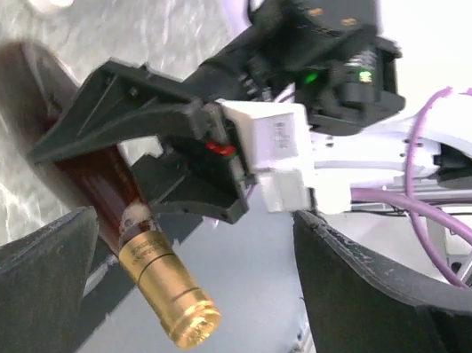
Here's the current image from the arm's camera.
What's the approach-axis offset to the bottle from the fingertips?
approx. 16.5cm
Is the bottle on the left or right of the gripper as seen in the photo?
left
